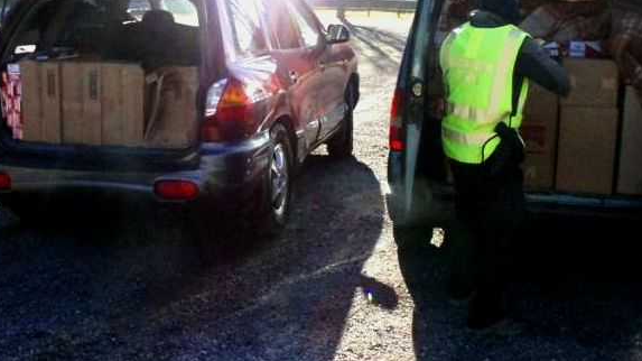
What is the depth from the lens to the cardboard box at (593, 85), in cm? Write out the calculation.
Edge pixels: (562, 101), (617, 101)
True size parallel to the image plane ≈ 31.3 cm
Size in pixels = 617 − 562 = 55 px
Focal length ≈ 850 px
Distance = focal length × true size / size in pixels = 850 × 31.3 / 55 = 483.7 cm
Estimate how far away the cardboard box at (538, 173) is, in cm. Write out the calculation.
Edge pixels: (538, 153), (538, 190)
True size parallel to the image plane ≈ 21.7 cm
Size in pixels = 190 − 153 = 37 px
Distance = focal length × true size / size in pixels = 850 × 21.7 / 37 = 498.5 cm
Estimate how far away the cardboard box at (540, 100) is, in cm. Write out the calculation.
Edge pixels: (533, 83), (533, 120)
True size parallel to the image plane ≈ 21.4 cm
Size in pixels = 120 − 83 = 37 px
Distance = focal length × true size / size in pixels = 850 × 21.4 / 37 = 491.6 cm
